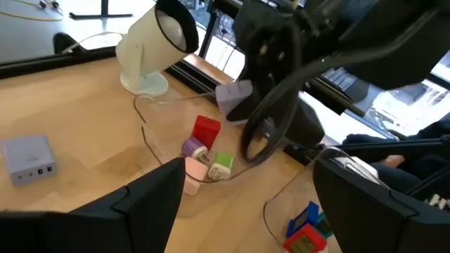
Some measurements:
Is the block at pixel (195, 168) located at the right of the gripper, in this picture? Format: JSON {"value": false}
